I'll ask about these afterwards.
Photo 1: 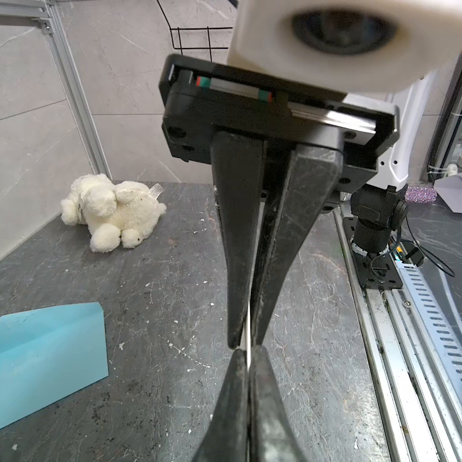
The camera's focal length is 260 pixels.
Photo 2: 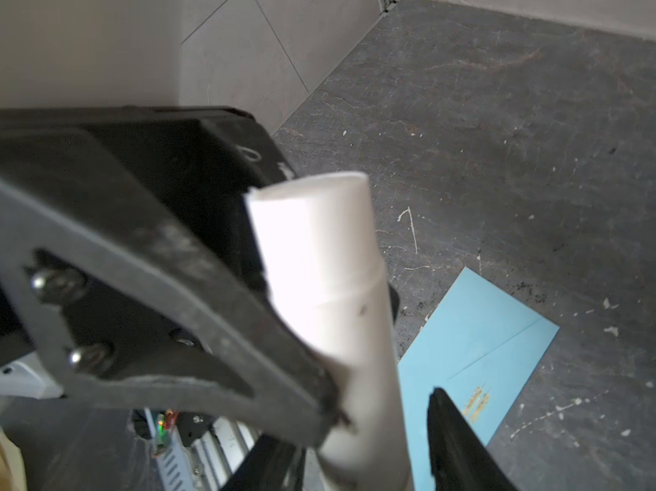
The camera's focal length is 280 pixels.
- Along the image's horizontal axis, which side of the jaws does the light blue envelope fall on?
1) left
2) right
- 2
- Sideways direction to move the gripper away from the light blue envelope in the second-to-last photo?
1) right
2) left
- 1
